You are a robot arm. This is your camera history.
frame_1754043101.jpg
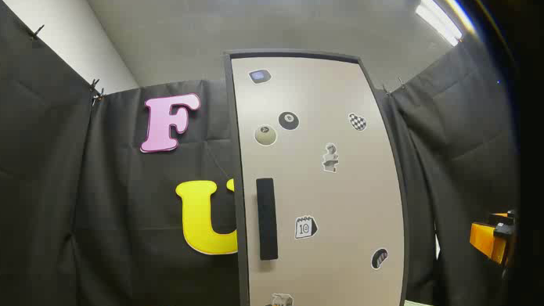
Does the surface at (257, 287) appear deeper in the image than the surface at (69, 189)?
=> No.
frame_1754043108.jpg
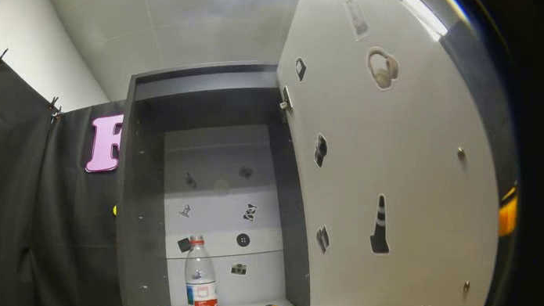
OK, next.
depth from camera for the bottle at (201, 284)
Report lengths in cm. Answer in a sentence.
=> The camera depth at the bottle at (201, 284) is 39.8 cm.
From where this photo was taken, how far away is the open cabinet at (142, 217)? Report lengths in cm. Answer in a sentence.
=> Seen from the camera, the open cabinet at (142, 217) lies at a depth of 47.1 cm.
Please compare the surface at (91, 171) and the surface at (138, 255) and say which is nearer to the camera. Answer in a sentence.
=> Comparing the surface at (91, 171) with the surface at (138, 255), the nearer to the camera is the surface at (138, 255).
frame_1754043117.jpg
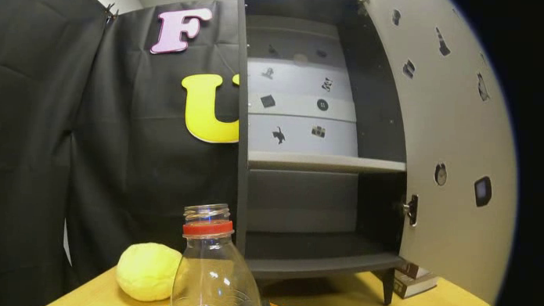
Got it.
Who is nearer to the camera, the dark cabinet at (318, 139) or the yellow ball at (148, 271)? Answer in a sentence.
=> Between the dark cabinet at (318, 139) and the yellow ball at (148, 271), the one more in the foreground is the yellow ball.
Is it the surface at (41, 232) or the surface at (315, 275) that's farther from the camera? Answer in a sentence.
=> Between the surface at (41, 232) and the surface at (315, 275), the greater distance from the camera belongs to the surface at (41, 232).
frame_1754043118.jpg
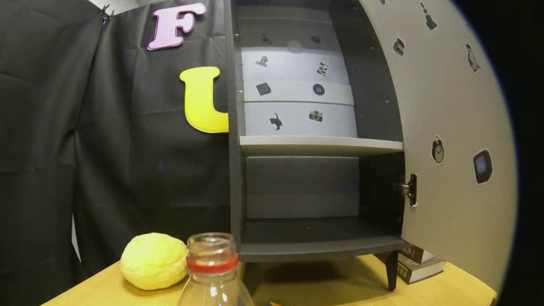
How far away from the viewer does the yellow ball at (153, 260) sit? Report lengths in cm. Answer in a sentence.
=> Relative to the camera, the yellow ball at (153, 260) sits at a depth of 43.2 cm.
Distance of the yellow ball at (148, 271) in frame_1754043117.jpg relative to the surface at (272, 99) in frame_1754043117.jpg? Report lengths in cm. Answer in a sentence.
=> Measured point to point, the surface at (272, 99) in frame_1754043117.jpg and the yellow ball at (148, 271) in frame_1754043117.jpg are 60.3 cm apart.
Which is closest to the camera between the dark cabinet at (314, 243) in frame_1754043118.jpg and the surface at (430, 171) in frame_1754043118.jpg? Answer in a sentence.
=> Measured from the camera, the closer of the dark cabinet at (314, 243) in frame_1754043118.jpg and the surface at (430, 171) in frame_1754043118.jpg is the surface at (430, 171) in frame_1754043118.jpg.
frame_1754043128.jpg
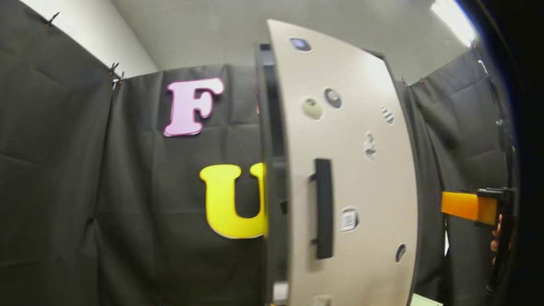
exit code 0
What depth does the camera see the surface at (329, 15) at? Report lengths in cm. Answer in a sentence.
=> Measured from the camera, the surface at (329, 15) is 212.4 cm away.
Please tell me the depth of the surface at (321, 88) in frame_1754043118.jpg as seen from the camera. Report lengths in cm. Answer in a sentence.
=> Relative to the camera, the surface at (321, 88) in frame_1754043118.jpg sits at a depth of 72.9 cm.
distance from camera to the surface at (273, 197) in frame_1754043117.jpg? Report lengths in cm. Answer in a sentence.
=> Seen from the camera, the surface at (273, 197) in frame_1754043117.jpg lies at a depth of 68.3 cm.
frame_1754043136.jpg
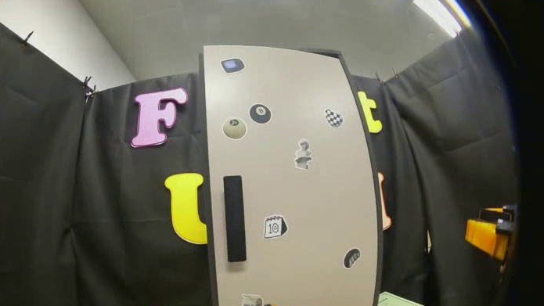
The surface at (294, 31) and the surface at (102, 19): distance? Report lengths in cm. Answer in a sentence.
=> distance from the surface at (294, 31) to the surface at (102, 19) is roughly 201.6 cm
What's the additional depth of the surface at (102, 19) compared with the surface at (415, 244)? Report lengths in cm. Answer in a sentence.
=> Subtracting the depth of the surface at (415, 244) from that of the surface at (102, 19) gives 78.3 cm.
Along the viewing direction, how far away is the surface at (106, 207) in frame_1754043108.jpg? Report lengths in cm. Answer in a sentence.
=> The estimated depth of the surface at (106, 207) in frame_1754043108.jpg from the camera is 79.3 cm.
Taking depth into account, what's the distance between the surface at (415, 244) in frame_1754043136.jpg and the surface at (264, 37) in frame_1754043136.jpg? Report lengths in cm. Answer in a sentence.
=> The Euclidean distance from the surface at (415, 244) in frame_1754043136.jpg to the surface at (264, 37) in frame_1754043136.jpg measures 249.8 cm.
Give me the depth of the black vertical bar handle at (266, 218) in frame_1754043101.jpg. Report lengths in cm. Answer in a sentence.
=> The distance from the camera to the black vertical bar handle at (266, 218) in frame_1754043101.jpg is 44.9 cm.
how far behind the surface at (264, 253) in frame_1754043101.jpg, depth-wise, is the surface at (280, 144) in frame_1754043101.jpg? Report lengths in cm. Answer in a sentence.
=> Along the optical axis, the surface at (280, 144) in frame_1754043101.jpg lies beyond the surface at (264, 253) in frame_1754043101.jpg by 9.5 cm.
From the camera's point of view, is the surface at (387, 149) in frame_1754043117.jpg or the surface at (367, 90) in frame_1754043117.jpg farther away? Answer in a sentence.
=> Of the surface at (367, 90) in frame_1754043117.jpg and the surface at (387, 149) in frame_1754043117.jpg, the more distant from the viewpoint is the surface at (367, 90) in frame_1754043117.jpg.
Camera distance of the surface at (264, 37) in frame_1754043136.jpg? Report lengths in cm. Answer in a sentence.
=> The depth of the surface at (264, 37) in frame_1754043136.jpg is 245.0 cm.
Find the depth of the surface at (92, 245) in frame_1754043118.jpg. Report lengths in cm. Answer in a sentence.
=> The camera sees the surface at (92, 245) in frame_1754043118.jpg at a depth of 80.7 cm.
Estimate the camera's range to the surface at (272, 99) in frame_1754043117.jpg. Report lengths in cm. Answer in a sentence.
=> The surface at (272, 99) in frame_1754043117.jpg sits 72.0 cm from the camera.
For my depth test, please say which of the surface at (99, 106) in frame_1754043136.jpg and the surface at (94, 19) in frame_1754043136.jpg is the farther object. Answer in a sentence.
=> Of the two, the surface at (99, 106) in frame_1754043136.jpg and the surface at (94, 19) in frame_1754043136.jpg, the farther is the surface at (94, 19) in frame_1754043136.jpg.
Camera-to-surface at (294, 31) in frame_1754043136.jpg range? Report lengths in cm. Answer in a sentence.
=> The surface at (294, 31) in frame_1754043136.jpg sits 238.3 cm from the camera.
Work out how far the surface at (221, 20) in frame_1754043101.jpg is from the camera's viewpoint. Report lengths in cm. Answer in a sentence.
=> The camera depth at the surface at (221, 20) in frame_1754043101.jpg is 211.1 cm.
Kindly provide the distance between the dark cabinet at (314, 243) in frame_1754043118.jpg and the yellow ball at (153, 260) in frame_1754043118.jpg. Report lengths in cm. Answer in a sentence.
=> The yellow ball at (153, 260) in frame_1754043118.jpg lies at a distance from the dark cabinet at (314, 243) in frame_1754043118.jpg of about 33.6 cm.
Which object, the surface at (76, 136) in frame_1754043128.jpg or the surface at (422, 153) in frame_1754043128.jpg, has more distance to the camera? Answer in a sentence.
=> Of the surface at (76, 136) in frame_1754043128.jpg and the surface at (422, 153) in frame_1754043128.jpg, the more remote from the camera is the surface at (422, 153) in frame_1754043128.jpg.
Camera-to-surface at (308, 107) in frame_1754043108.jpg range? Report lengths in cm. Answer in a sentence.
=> The camera sees the surface at (308, 107) in frame_1754043108.jpg at a depth of 41.3 cm.
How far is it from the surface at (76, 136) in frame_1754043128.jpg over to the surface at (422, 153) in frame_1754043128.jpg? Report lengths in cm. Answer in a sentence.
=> The Euclidean distance from the surface at (76, 136) in frame_1754043128.jpg to the surface at (422, 153) in frame_1754043128.jpg measures 179.0 cm.
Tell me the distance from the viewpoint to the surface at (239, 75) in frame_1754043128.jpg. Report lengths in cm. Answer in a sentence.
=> In camera coordinates, the surface at (239, 75) in frame_1754043128.jpg has a depth of 118.4 cm.
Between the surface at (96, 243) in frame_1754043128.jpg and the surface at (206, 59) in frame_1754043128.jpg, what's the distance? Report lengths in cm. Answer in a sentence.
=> The actual distance between the surface at (96, 243) in frame_1754043128.jpg and the surface at (206, 59) in frame_1754043128.jpg is close to 269.6 cm.
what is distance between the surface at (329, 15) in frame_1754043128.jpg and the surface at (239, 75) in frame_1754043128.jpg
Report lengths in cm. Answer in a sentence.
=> A string stretched from the surface at (329, 15) in frame_1754043128.jpg to the surface at (239, 75) in frame_1754043128.jpg would measure 169.2 cm.
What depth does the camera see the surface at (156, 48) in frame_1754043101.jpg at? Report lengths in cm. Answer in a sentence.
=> From the lens, the surface at (156, 48) in frame_1754043101.jpg is about 234.4 cm away.
